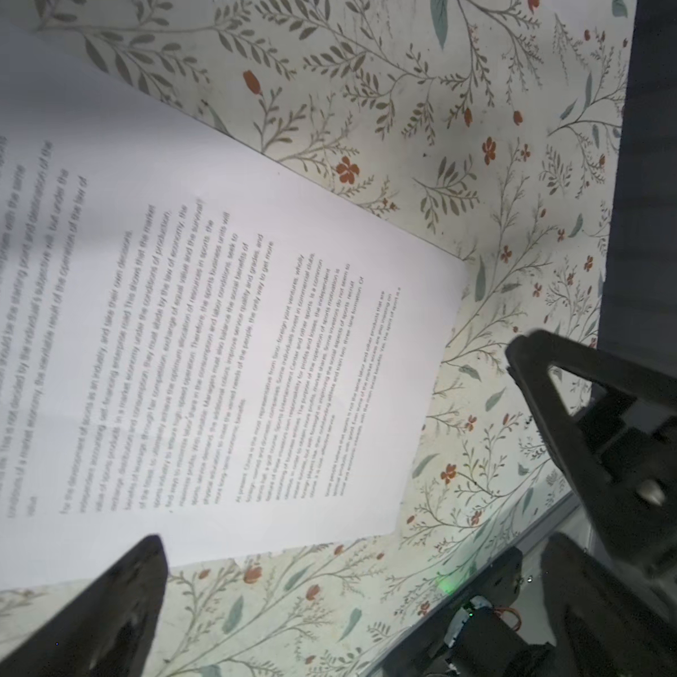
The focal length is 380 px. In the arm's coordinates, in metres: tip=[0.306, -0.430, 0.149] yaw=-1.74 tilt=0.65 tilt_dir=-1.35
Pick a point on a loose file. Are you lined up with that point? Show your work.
Loose file: at (139, 328)
Where the gripper would land if lowered straight down: (203, 392)
Gap right in the picture ≈ -0.025 m
Gap up in the picture ≈ 0.035 m
Picture right, in the arm's axes = (cos(yaw), sin(yaw)) = (cos(-1.74), sin(-1.74)) = (-0.168, -0.986)
Picture up, in the arm's axes = (-sin(yaw), cos(yaw)) = (0.986, -0.168)
Move = gap right · picture right + gap up · picture up = -0.025 · (-0.168, -0.986) + 0.035 · (0.986, -0.168) = (0.039, 0.019) m
New position = tip + move = (0.306, -0.430) + (0.039, 0.019) = (0.345, -0.411) m
Length of the move = √(0.039² + 0.019²) = 0.043 m
Lined up (within 0.02 m)? 0.043 ≥ 0.02, so no
